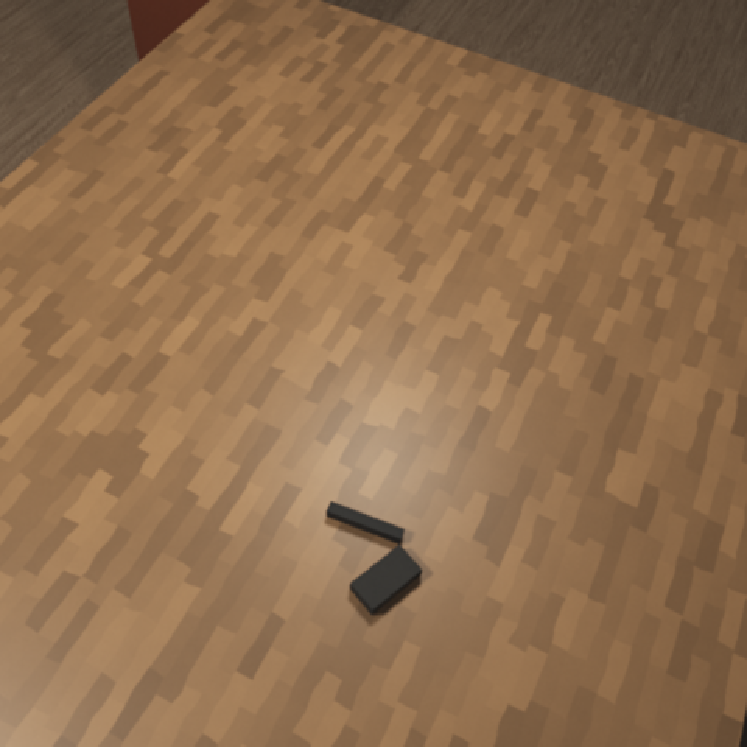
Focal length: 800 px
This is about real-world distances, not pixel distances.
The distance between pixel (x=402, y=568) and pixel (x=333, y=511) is 9.8 cm.
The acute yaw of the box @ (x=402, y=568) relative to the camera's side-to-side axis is 40°.
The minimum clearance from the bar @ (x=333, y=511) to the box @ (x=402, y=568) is 0.7 cm.
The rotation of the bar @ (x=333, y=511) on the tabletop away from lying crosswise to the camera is 20°.
